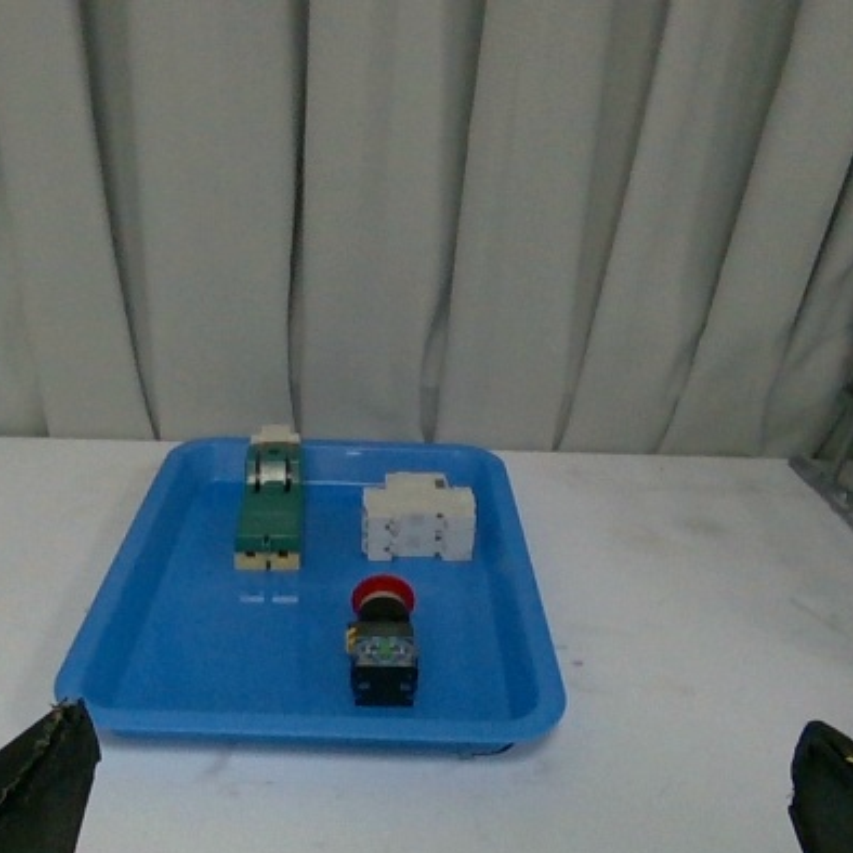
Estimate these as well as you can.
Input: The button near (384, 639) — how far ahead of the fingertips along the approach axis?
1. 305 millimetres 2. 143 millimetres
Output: 1. 305 millimetres
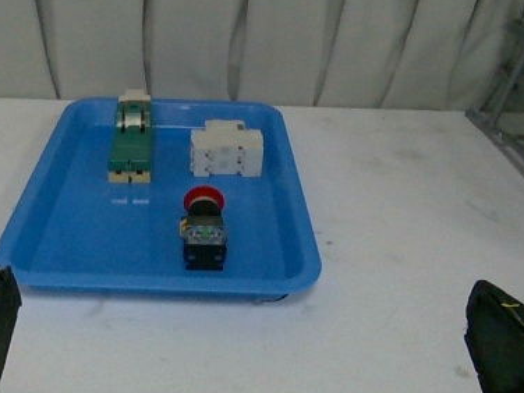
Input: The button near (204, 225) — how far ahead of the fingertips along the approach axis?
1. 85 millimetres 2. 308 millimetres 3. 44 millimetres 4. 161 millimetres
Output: 2. 308 millimetres
